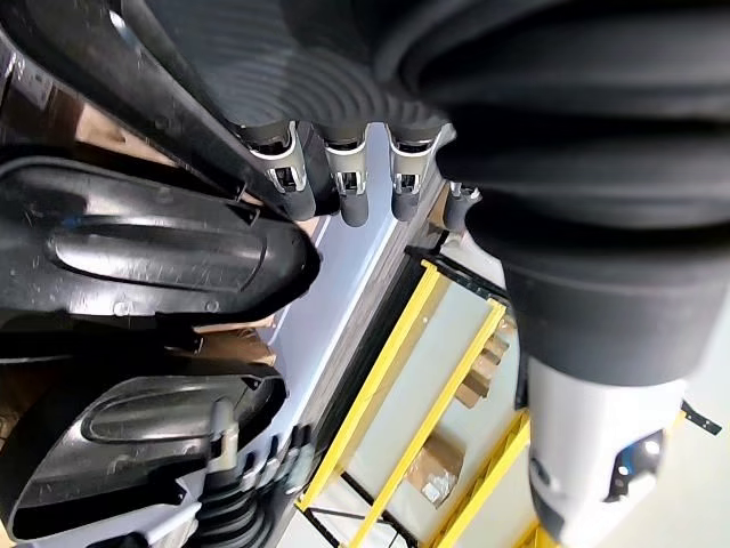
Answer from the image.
If I'm looking through this camera, how far away is the point at <6, 195>, in millimeters? A rough figure will do.
Answer: It's roughly 236 millimeters from the lens.
How far is the point at <6, 195> located from the point at <191, 235>, in millimeters? A rough figure will do.
Answer: That's roughly 128 millimeters.
What distance is the point at <355, 57> from the camera at, in millimeters? A rough figure will do.
Answer: 69 millimeters.
What depth would a depth sensor at the camera report for the point at <601, 93>, in millimeters? A rough figure will do.
Answer: Roughly 43 millimeters from the viewpoint.
Need to know the nearer one: the point at <540, 353> or the point at <191, 235>.
Answer: It's the point at <540, 353>.
Distance of the point at <178, 206> from the lens, in millimeters? A rough figure will do.
Answer: Looks like 321 millimeters.
